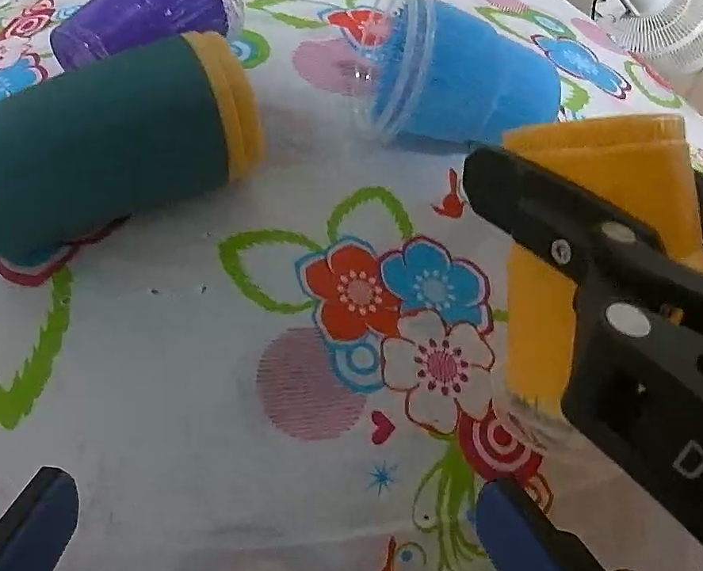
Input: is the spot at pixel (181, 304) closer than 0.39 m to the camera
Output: Yes.
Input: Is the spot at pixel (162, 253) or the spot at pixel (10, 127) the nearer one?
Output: The spot at pixel (10, 127) is closest.
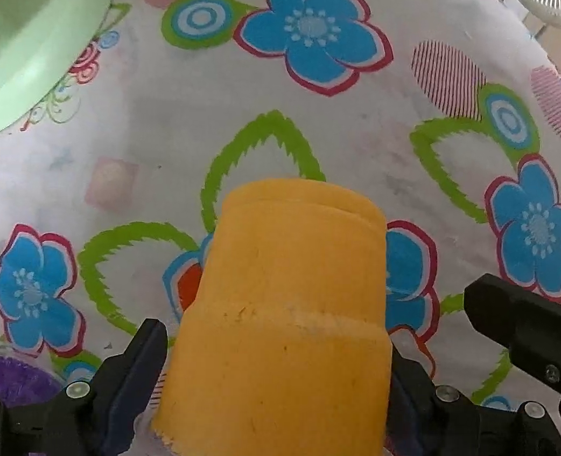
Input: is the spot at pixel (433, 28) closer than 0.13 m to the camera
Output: No.
